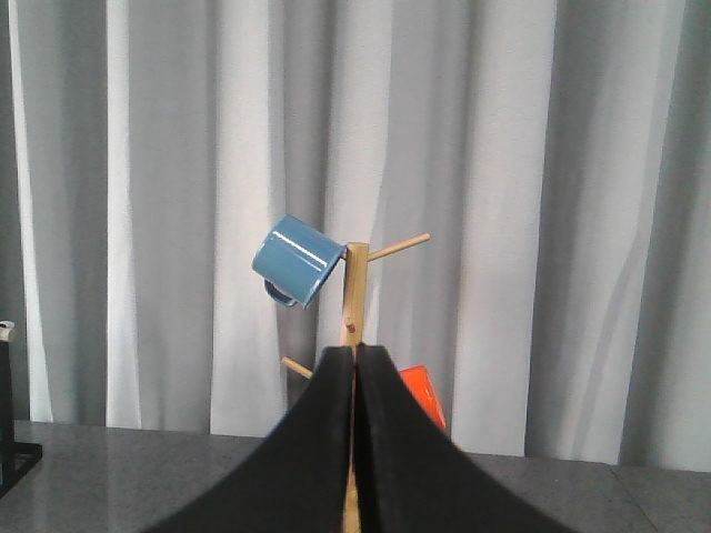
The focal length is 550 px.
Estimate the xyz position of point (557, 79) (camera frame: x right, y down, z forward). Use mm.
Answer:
(238, -202, 639)

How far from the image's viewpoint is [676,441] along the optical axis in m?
0.703

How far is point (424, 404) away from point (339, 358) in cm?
43.8

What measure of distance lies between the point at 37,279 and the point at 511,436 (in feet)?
2.050

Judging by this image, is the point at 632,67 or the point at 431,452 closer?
the point at 431,452

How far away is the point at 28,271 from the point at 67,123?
18.6cm

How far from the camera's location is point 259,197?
653 millimetres

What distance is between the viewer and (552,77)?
638 mm

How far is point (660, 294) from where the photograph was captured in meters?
0.688

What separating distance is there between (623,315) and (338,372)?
0.656 m

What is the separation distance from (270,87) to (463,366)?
1.352 feet

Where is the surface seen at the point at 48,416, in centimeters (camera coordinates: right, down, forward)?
(-39.8, 21.4, 72.5)

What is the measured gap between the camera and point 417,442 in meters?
0.076

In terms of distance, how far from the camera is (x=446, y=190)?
26.56 inches

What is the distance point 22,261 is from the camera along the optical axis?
69.5 cm

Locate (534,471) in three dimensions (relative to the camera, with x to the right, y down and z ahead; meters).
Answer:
(0.224, 0.267, 0.676)

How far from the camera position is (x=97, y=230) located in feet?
2.313

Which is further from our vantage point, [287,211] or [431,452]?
[287,211]

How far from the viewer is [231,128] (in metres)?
0.652

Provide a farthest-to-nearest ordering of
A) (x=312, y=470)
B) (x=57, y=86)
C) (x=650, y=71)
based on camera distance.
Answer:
(x=57, y=86) → (x=650, y=71) → (x=312, y=470)

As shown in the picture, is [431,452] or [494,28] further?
[494,28]

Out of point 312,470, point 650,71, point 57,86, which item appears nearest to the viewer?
point 312,470

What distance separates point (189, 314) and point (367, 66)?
1.260 ft
